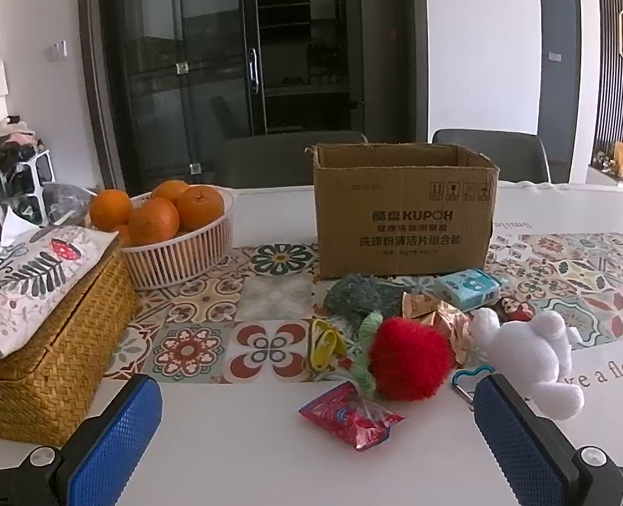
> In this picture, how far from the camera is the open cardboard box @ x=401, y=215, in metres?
0.458 metres
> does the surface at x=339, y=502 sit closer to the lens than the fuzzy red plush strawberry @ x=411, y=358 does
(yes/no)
yes
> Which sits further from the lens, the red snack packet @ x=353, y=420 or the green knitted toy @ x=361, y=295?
the green knitted toy
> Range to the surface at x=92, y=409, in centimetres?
31.7 centimetres
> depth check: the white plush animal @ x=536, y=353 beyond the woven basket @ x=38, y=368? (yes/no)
yes
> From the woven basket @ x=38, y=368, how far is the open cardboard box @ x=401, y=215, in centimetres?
42.6 centimetres
